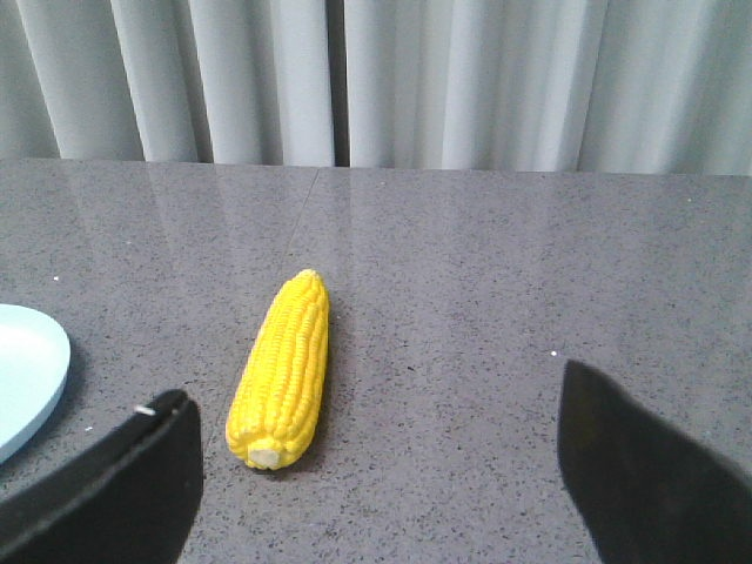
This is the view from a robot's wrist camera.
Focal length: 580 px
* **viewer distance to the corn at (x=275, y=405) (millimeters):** 325
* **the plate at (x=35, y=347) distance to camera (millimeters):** 422
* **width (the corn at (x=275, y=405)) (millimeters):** 48
